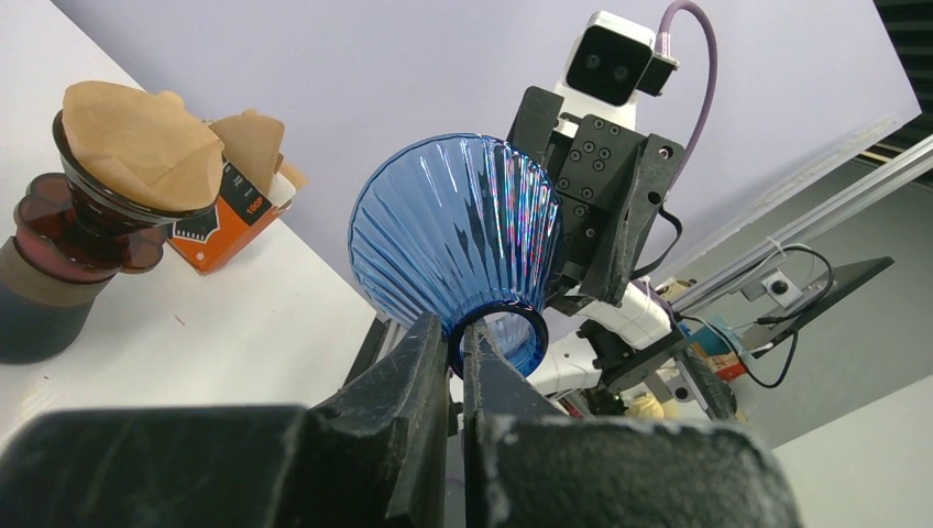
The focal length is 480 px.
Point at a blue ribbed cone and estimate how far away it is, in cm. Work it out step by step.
Pixel: (454, 224)
Endpoints: (349, 238), (551, 265)
Apparent size = √((551 − 349)² + (265 − 238)²) = 204 px
Real size ≈ 7.6 cm
Depth = focal length × real size / apparent size = 480 × 7.6 / 204 = 17.9 cm
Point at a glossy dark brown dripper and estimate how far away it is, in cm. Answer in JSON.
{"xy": [88, 237], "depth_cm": 34.3}
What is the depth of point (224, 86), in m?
0.75
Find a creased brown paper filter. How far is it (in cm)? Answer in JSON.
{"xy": [144, 145], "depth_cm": 33.8}
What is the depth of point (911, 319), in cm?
246.5
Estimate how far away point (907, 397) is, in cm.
222.5
